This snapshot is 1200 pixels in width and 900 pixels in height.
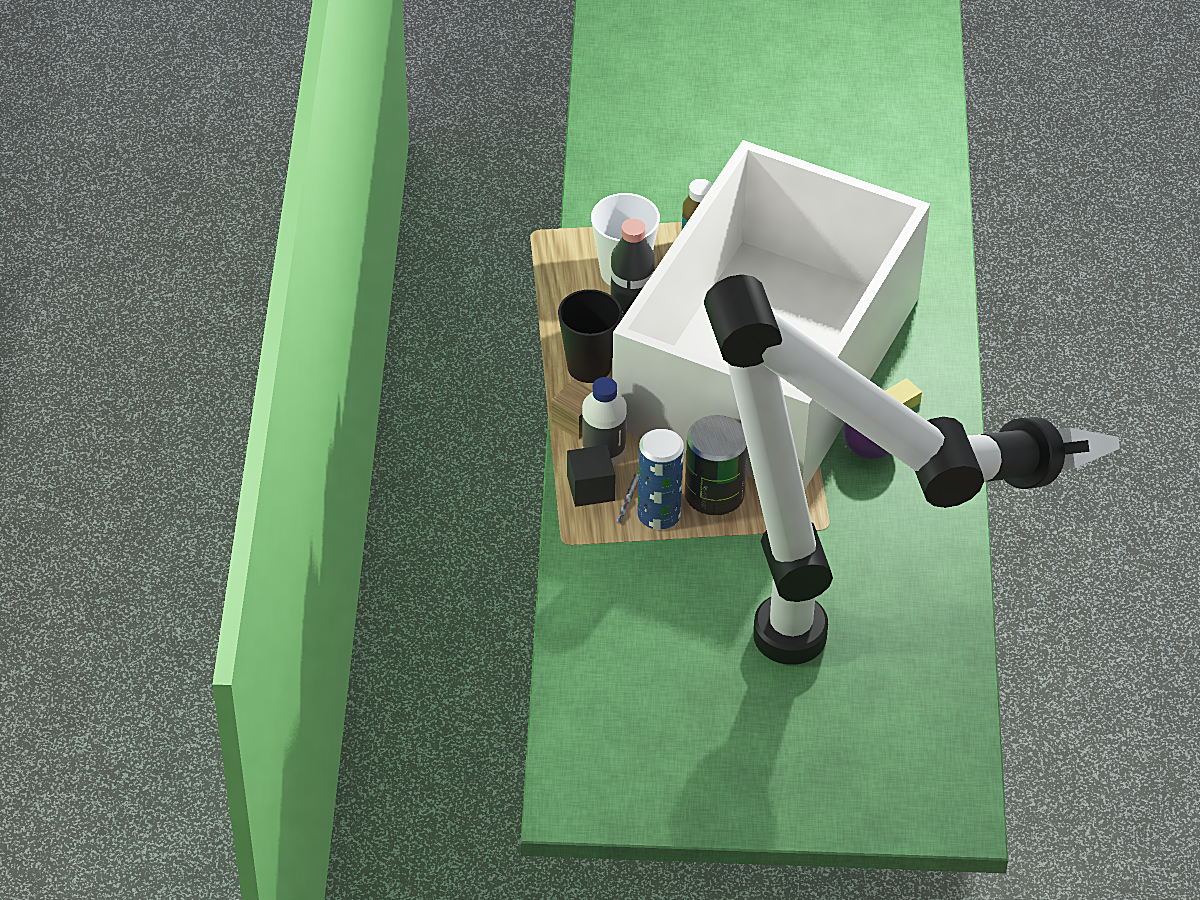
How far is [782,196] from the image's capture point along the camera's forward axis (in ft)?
13.564

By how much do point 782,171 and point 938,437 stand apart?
2.569 feet

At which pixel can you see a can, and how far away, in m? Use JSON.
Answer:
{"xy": [660, 479], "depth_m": 3.829}

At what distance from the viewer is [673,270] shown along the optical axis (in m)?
3.985

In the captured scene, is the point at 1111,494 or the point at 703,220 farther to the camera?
the point at 1111,494

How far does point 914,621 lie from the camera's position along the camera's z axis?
3.816m

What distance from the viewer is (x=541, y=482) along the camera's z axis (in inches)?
195.38

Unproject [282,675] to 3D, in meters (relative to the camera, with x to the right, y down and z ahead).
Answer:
(-0.382, 0.271, 3.853)

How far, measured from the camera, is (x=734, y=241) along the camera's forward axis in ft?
13.759

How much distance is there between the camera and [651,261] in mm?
4036

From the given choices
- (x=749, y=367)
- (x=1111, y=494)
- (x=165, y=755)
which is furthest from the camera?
(x=1111, y=494)

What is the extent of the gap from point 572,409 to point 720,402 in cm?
20.0

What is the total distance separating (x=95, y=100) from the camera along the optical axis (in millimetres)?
5527

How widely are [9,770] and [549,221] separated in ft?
4.460

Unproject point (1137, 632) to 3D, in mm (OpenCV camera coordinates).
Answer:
(802, 272, 4779)

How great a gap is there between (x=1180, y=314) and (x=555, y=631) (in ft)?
5.850

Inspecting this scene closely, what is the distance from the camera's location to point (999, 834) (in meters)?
3.615

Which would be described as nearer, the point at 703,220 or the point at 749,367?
the point at 749,367
